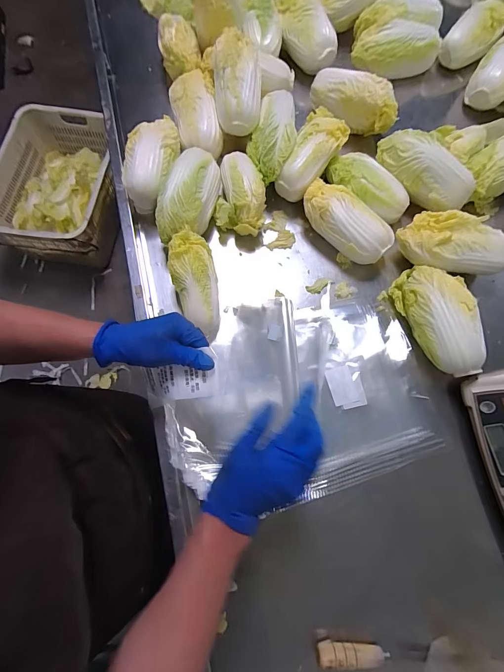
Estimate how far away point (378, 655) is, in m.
0.410
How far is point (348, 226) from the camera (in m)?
0.549
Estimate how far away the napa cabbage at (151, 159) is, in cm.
59.1
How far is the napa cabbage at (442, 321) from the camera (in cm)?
53.4
